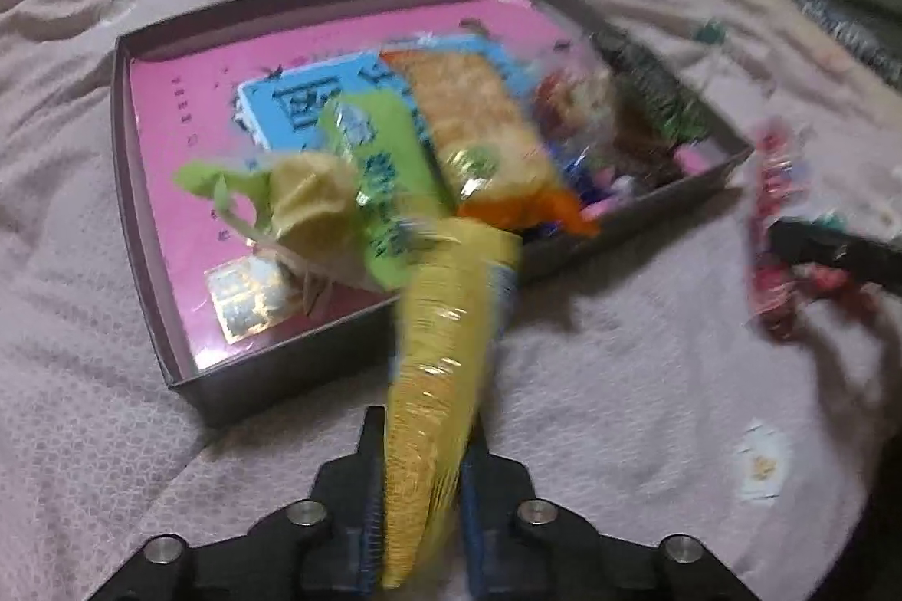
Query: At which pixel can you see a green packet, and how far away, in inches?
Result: (375, 172), 6.0 inches
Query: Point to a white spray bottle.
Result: The camera can't see the white spray bottle from here.
